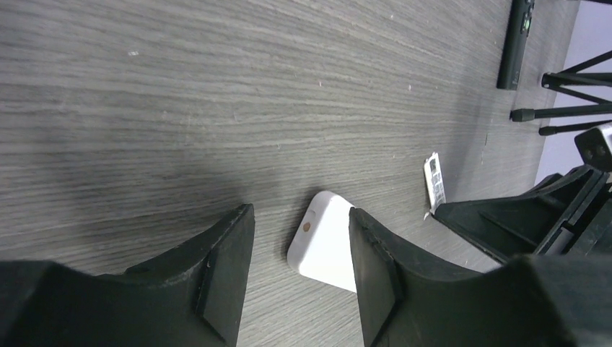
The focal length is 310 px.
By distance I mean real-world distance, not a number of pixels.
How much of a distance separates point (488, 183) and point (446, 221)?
19.2 centimetres

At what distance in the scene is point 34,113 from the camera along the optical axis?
0.301ft

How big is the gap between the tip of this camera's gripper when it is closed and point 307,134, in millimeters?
45

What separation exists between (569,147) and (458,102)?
20.14 inches

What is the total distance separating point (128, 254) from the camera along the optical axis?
4.68 inches

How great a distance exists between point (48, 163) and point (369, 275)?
10.6cm

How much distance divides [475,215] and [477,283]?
265 mm

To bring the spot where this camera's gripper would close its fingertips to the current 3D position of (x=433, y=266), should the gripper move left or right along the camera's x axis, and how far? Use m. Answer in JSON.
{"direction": "right", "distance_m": 0.034}

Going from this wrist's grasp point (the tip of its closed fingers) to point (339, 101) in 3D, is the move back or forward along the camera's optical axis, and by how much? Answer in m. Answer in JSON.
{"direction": "forward", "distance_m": 0.034}

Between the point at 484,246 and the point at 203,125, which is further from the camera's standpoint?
the point at 484,246

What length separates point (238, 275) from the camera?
11.1 centimetres

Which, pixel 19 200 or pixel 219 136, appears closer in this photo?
pixel 19 200

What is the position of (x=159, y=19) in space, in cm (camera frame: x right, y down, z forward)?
(-5.2, -5.5, 11.0)

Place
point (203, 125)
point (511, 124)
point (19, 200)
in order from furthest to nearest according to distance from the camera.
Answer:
point (511, 124) > point (203, 125) > point (19, 200)

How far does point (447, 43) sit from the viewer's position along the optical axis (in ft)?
0.855

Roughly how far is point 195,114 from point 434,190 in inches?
9.72

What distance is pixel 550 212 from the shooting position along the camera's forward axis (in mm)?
254

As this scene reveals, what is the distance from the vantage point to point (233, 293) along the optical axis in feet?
0.344

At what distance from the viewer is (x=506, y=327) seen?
38 millimetres

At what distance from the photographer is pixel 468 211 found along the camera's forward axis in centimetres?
27.7

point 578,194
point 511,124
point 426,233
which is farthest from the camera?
point 511,124

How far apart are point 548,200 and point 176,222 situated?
280 mm

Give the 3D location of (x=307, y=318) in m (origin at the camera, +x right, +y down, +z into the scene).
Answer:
(0.001, 0.095, 0.204)

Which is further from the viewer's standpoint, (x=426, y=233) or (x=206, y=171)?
(x=426, y=233)

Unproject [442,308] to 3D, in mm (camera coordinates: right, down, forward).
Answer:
(23, 22, 51)

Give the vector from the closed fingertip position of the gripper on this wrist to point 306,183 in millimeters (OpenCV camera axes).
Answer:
(3, -13, 29)

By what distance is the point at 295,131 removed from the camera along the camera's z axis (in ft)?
0.539
